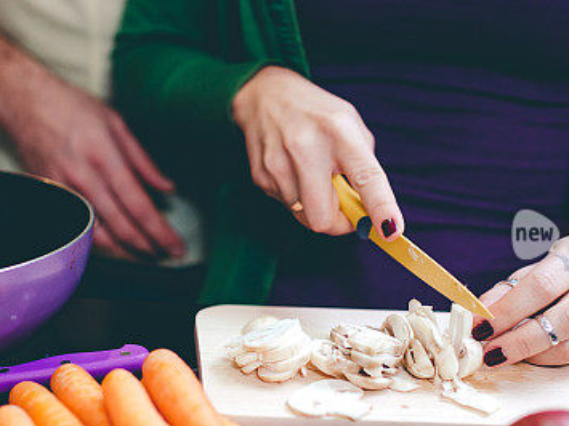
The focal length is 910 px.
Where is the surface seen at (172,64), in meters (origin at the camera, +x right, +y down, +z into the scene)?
(-0.14, -0.19, 1.16)

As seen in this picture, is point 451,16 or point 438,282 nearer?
point 438,282

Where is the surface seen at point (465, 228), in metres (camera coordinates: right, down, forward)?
(0.23, 0.02, 1.18)

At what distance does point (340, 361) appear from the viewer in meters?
0.87

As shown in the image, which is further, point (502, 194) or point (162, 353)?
point (502, 194)

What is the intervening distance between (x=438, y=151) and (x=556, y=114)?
15 cm

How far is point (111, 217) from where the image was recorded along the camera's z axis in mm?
1272

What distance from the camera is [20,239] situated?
3.26 feet

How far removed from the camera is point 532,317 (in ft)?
3.05

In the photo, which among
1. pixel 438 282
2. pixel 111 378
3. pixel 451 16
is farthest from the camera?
pixel 451 16

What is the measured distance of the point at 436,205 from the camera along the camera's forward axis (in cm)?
117

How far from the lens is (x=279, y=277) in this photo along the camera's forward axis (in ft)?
3.95

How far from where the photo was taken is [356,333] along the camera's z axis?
2.88 ft

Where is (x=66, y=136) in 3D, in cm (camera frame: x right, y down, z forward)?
(-30, -11, 125)

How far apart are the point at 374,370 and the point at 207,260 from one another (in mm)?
618

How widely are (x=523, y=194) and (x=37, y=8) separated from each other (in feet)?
2.46

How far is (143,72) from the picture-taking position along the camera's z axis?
118cm

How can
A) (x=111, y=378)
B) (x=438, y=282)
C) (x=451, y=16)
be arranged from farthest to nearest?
1. (x=451, y=16)
2. (x=438, y=282)
3. (x=111, y=378)

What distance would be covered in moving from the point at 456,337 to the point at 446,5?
0.42 metres

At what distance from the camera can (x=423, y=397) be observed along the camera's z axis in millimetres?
831

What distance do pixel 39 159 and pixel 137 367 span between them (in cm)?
52

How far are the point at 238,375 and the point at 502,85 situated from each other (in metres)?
0.51

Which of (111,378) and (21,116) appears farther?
(21,116)
